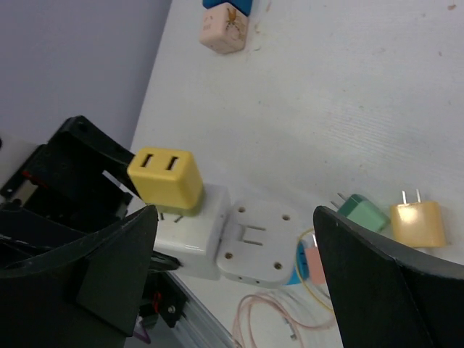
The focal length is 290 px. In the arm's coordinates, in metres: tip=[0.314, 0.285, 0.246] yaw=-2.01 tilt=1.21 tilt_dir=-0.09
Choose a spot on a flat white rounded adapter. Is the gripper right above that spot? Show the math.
Flat white rounded adapter: at (250, 250)
Where the gripper would land: (377, 224)
Error right in the image ≈ -0.034 m
Error up in the image ≈ -0.022 m
Image right, in the arm's axes = (cos(yaw), sin(yaw)) = (cos(-2.01), sin(-2.01)) = (-0.425, -0.905)
Image up, in the arm's axes = (-sin(yaw), cos(yaw)) = (0.905, -0.425)
Move = error right × image right + error up × image up = -0.034 × (-0.425, -0.905) + (-0.022) × (0.905, -0.425) = (-0.005, 0.040) m
New position = tip + move = (0.314, 0.285) + (-0.005, 0.040) = (0.309, 0.325) m
Length of the move = √((-0.005)² + 0.040²) = 0.040 m
Lined up (within 0.02 m)? 0.040 ≥ 0.02, so no
